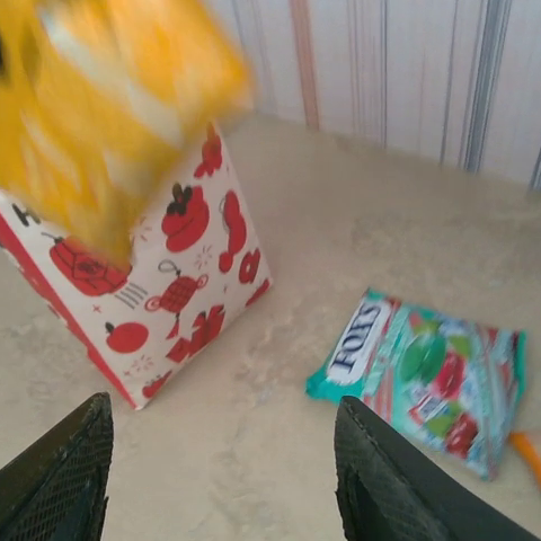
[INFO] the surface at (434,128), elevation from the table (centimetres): 5
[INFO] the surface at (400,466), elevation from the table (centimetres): 31
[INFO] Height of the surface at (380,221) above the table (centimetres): 0
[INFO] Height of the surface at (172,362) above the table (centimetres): 3
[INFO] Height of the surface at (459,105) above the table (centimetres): 8
